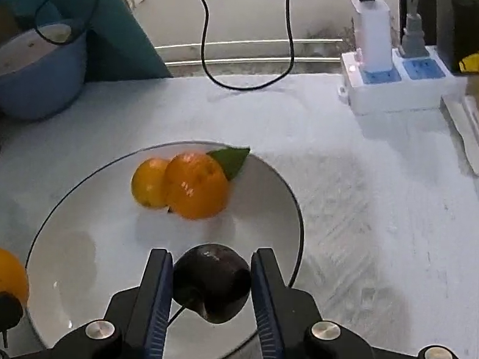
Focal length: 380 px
Prompt: If a scanner swept across the photo starting from its right edge, which would it reach first, the white power strip or the dark purple round fruit seen at x=210, y=272?
a: the dark purple round fruit b: the white power strip
Response: b: the white power strip

Prompt: At a constant speed, which of the dark purple round fruit seen at x=210, y=272 or the white power strip would the camera reach sooner if heading straight for it?
a: the white power strip b: the dark purple round fruit
Response: b: the dark purple round fruit

Prompt: Suppose the white power strip gets towed away from the dark purple round fruit seen at x=210, y=272. Which side of the white power strip is at the front, left or right?
a: right b: left
Response: a: right

Prompt: Subtracting the camera distance of the dark purple round fruit seen at x=210, y=272 from that of the white power strip, is the result negative or positive?
a: negative b: positive
Response: b: positive

